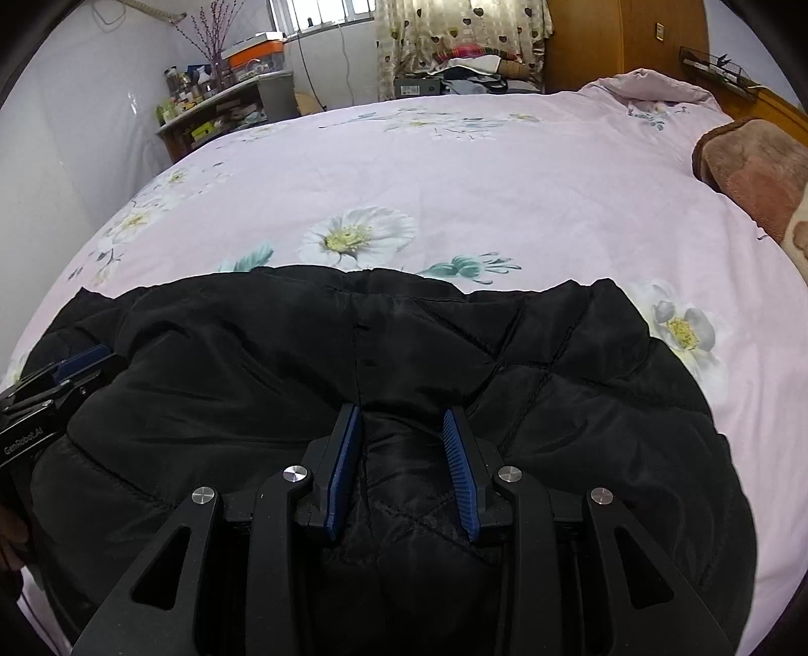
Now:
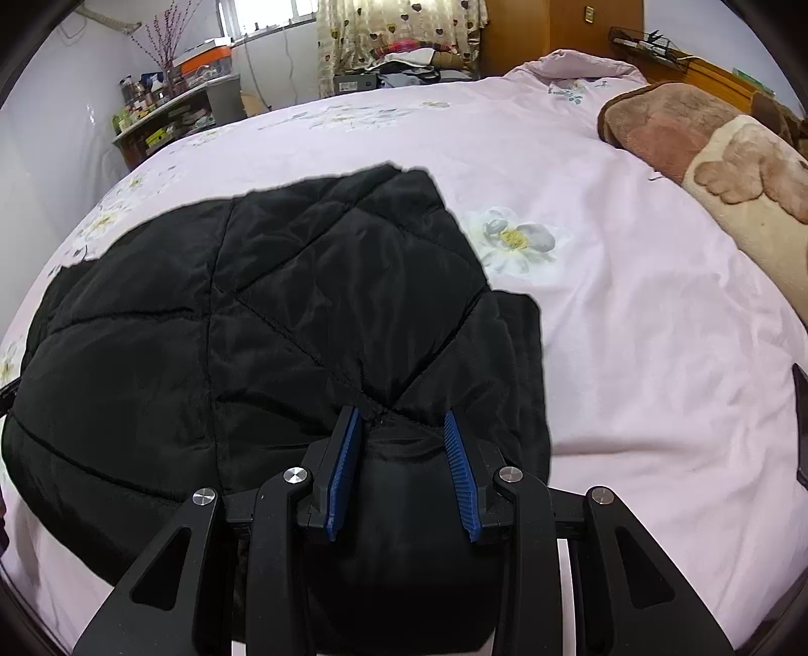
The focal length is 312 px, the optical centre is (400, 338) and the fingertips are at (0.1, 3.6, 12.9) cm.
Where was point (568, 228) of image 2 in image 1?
[724, 317]
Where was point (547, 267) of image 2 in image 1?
[713, 374]
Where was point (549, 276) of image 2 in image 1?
[717, 388]
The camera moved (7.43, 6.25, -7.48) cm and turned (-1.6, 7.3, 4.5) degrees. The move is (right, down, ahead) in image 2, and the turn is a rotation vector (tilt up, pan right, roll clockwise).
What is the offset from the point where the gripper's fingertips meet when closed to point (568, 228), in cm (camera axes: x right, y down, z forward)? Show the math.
Same point in image 1: (724, 317)
Lens distortion: too large to triangulate
Depth by eye: about 24.9 cm
Right of the camera: about 15.8 cm
Down from the camera: about -10.3 cm
From the fingertips = (right, down, depth) - fingertips = (15.8, -10.3, 24.9) - (0.1, 3.6, 12.9) = (15.7, -13.9, 12.0) cm
Between the fingers? no
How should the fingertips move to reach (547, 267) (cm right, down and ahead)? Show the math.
Same point in image 1: (713, 374)
Lens distortion: too large to triangulate
Depth by eye: about 22.1 cm
Right of the camera: about 11.5 cm
Down from the camera: about -5.5 cm
From the fingertips = (right, down, depth) - fingertips = (11.5, -5.5, 22.1) - (0.1, 3.6, 12.9) = (11.4, -9.1, 9.2) cm
Between the fingers? no
